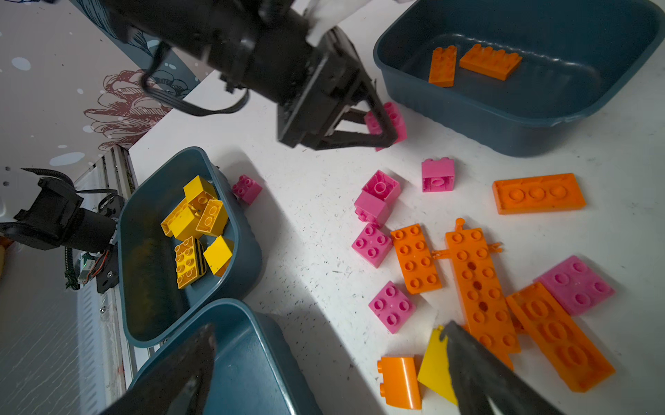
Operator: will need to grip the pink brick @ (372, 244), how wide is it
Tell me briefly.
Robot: It's about 3.4 cm across.
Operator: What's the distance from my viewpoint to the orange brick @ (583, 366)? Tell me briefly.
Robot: It's about 16.2 cm away.
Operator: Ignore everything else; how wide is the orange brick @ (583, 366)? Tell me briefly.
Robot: Maybe 3.3 cm.
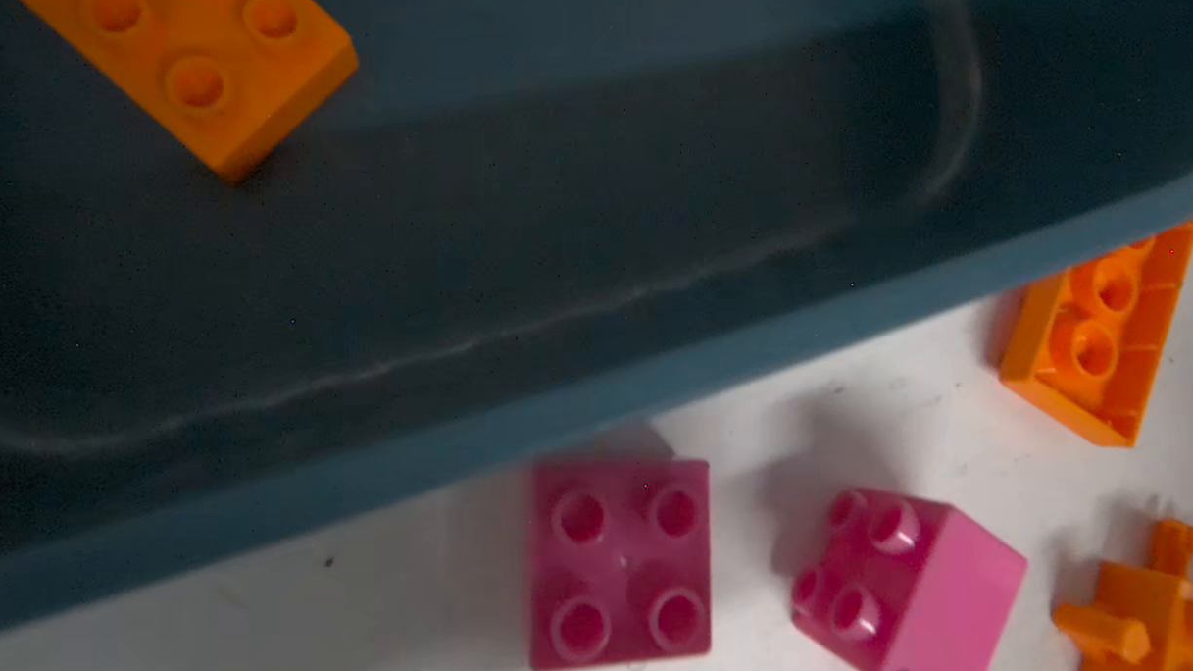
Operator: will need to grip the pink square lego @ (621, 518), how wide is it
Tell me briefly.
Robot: It's about 3.1 cm across.
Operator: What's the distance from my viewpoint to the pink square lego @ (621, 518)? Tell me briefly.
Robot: It's about 11.3 cm away.
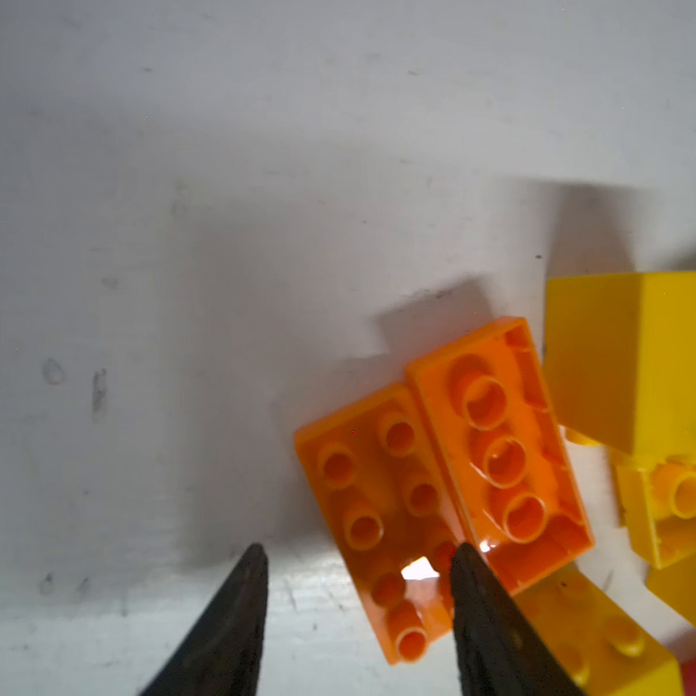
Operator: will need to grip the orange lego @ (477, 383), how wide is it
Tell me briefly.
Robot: It's about 3.2 cm across.
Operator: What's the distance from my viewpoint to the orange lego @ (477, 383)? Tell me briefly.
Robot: It's about 9.7 cm away.
